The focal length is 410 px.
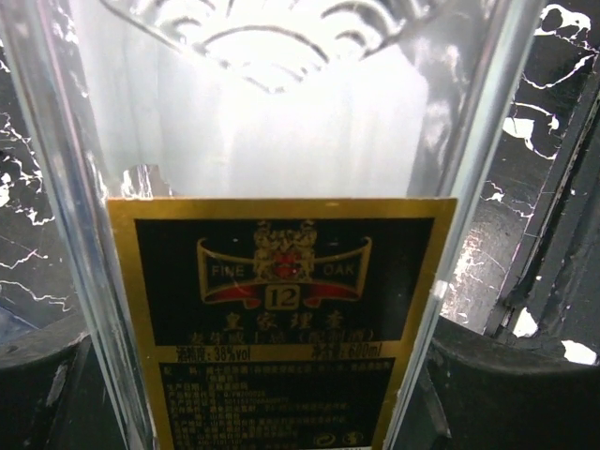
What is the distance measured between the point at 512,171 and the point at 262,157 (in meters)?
0.232

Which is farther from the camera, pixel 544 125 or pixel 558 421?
pixel 544 125

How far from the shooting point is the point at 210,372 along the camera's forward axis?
0.062 m

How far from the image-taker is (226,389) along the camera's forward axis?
6.4 cm

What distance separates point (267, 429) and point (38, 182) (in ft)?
0.897

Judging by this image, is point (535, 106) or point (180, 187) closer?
point (180, 187)

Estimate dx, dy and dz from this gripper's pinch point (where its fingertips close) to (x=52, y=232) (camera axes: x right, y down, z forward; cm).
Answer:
(-15.0, -1.4, 10.8)

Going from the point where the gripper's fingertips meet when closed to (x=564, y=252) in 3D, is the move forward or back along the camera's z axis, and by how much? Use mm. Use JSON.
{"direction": "forward", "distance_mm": 85}

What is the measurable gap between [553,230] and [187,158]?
24.2 centimetres

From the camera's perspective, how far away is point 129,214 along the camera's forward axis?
1.98 inches

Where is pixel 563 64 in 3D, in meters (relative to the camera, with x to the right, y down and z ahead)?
(0.159, -0.098, 0.259)

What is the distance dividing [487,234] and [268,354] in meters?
0.208

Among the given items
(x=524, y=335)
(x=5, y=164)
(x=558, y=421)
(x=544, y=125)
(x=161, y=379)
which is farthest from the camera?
(x=5, y=164)

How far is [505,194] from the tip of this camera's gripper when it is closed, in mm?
166

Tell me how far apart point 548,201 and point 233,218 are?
0.789 feet

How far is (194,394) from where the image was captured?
0.064 m

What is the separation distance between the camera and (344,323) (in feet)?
0.197

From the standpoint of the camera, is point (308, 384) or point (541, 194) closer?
point (308, 384)

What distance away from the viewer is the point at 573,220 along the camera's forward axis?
0.778ft

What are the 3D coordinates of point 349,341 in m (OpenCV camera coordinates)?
(0.007, 0.018, 0.061)

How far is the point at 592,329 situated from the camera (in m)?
0.223

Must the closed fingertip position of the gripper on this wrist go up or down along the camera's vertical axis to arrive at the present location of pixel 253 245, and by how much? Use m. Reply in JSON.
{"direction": "up", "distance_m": 0.017}

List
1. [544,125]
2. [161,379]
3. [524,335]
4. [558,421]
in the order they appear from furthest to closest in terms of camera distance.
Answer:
[544,125] > [524,335] > [161,379] > [558,421]

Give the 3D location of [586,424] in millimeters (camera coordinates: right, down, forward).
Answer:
(23, 16, 34)

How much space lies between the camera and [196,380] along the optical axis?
0.062 meters

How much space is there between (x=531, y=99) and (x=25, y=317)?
0.341 metres

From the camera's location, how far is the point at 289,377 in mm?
64
